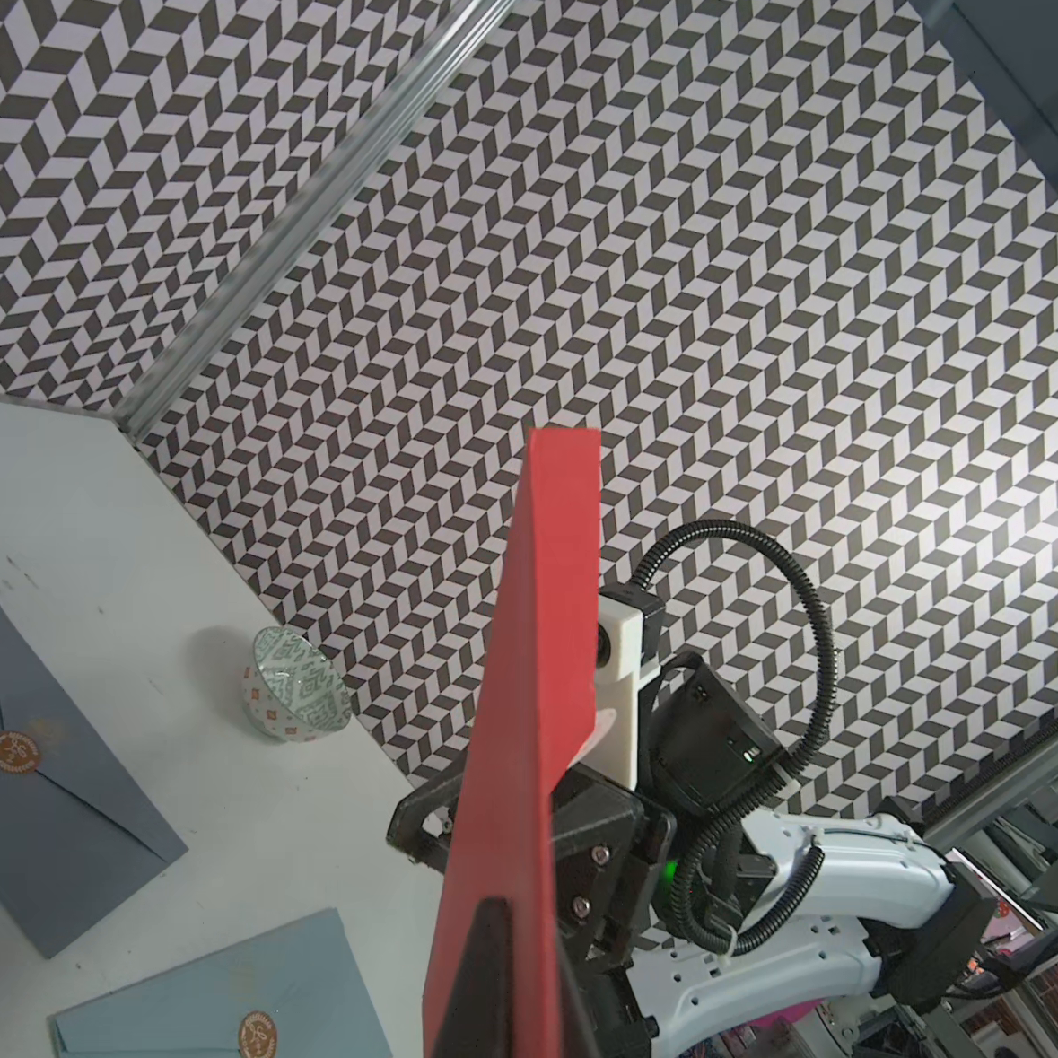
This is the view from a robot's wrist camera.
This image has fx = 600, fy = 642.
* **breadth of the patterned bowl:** 0.104 metres.
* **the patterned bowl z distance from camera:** 0.537 metres.
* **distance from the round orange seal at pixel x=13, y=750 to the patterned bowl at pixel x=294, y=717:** 0.205 metres.
